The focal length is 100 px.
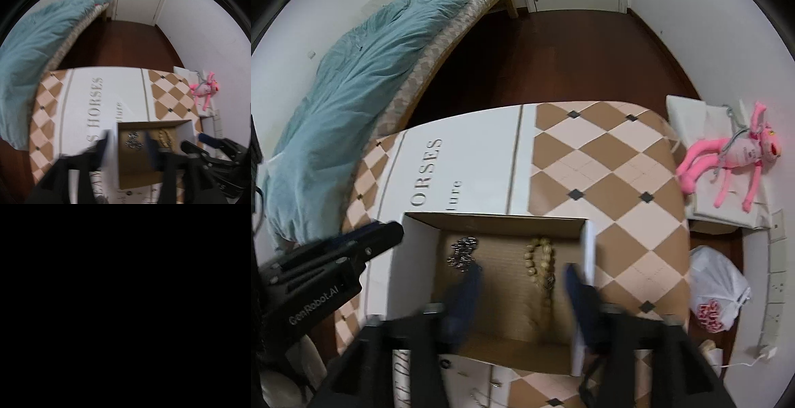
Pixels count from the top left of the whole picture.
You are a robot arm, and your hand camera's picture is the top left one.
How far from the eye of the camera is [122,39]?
3.540 ft

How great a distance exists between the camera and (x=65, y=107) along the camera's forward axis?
0.718 feet

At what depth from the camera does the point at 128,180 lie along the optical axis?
0.147 meters

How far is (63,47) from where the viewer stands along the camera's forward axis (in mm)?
325

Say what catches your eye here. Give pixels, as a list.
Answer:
- open cardboard box (149, 125)

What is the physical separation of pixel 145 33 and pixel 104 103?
5.375 ft

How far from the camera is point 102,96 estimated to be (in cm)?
24.7

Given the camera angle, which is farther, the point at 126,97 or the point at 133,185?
the point at 126,97

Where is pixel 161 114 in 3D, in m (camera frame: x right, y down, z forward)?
(0.099, 0.020, 0.256)

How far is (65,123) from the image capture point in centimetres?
20.5

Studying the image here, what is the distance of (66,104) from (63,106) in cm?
1.0

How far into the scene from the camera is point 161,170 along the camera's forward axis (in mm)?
70

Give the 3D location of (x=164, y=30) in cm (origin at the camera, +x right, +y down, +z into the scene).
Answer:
(68.8, -136.8, 123.0)

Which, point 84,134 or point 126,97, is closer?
point 84,134

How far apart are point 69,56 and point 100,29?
0.766 metres

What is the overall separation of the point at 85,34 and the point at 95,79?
54.25 inches

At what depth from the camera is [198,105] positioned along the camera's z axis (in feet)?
2.013

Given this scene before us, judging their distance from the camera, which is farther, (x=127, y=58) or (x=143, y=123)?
(x=127, y=58)
